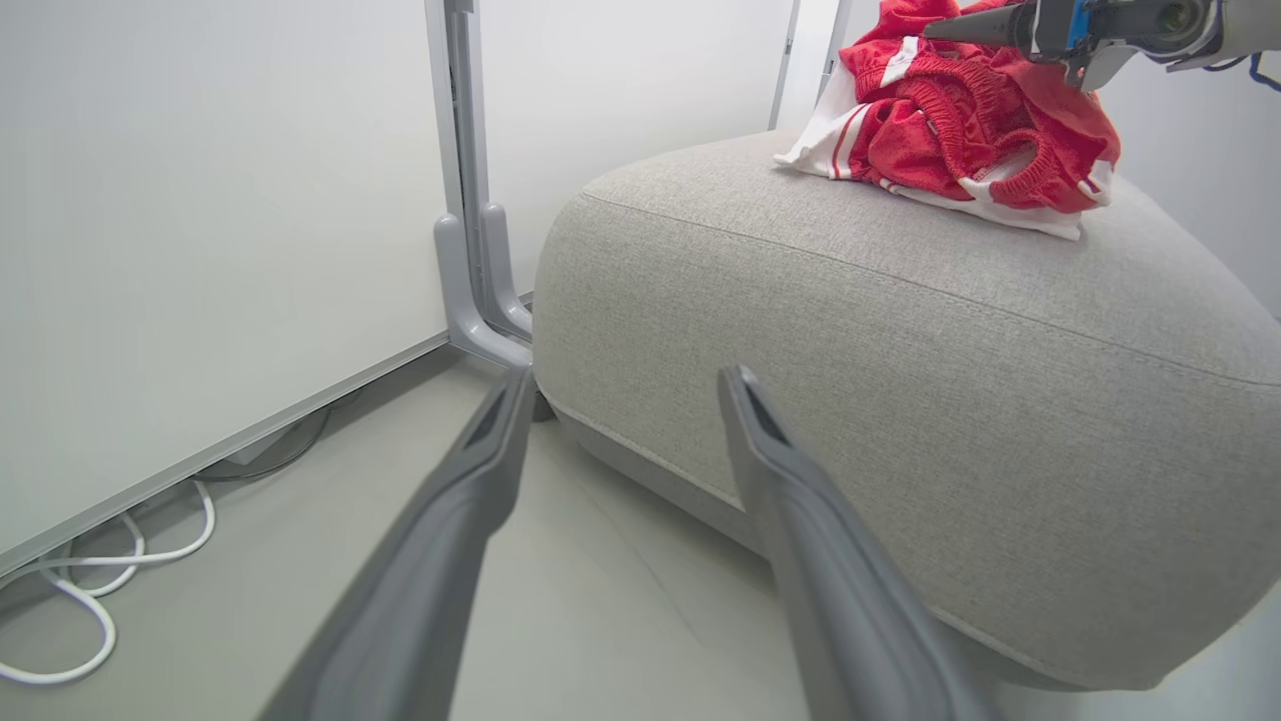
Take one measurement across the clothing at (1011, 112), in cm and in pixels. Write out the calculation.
Actual size: about 20.4 cm
Edge pixels: (838, 67), (1118, 140)
Size in the image = sqrt((1118 - 838)^2 + (140 - 67)^2) = 289 px
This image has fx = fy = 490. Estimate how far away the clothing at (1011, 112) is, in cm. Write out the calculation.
Depth = focal length * actual size / size in the image = 490 * 20.4 / 289 = 34.6 cm
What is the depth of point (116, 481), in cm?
42.4
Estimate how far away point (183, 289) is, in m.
0.422
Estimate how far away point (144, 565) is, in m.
0.452
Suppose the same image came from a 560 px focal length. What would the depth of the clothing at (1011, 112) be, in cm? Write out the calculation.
Depth = focal length * actual size / size in the image = 560 * 20.4 / 289 = 39.5 cm
